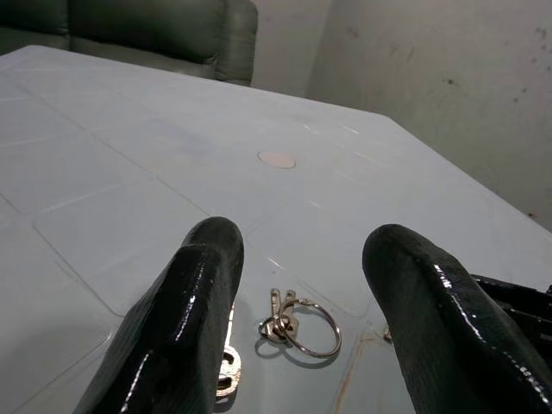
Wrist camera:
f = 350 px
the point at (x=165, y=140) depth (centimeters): 41.2
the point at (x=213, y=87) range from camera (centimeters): 71.3
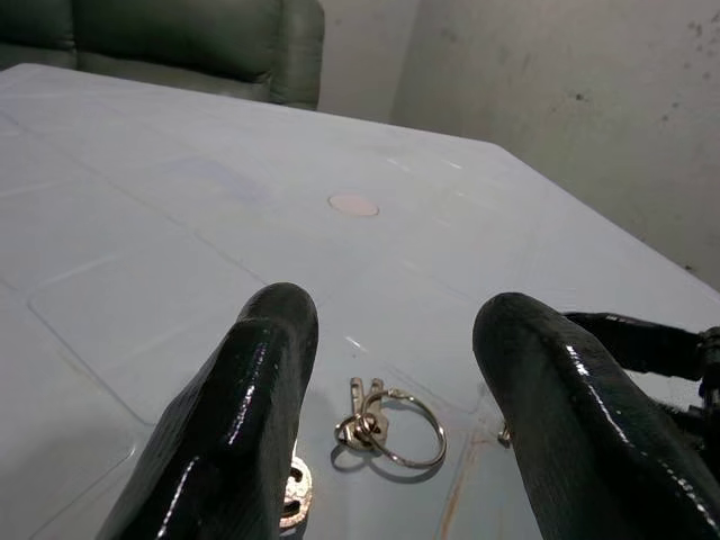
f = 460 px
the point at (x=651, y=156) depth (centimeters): 83.8
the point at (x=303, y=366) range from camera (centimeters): 9.1
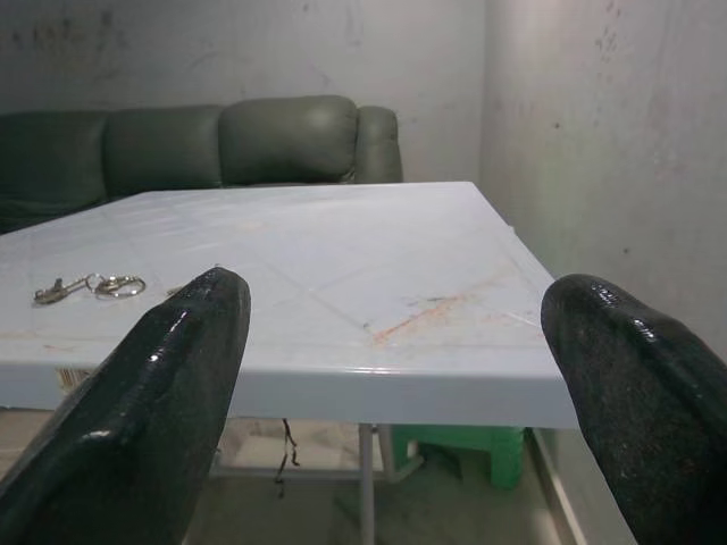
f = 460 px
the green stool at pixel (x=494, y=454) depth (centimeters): 111.2
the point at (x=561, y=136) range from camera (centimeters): 102.7
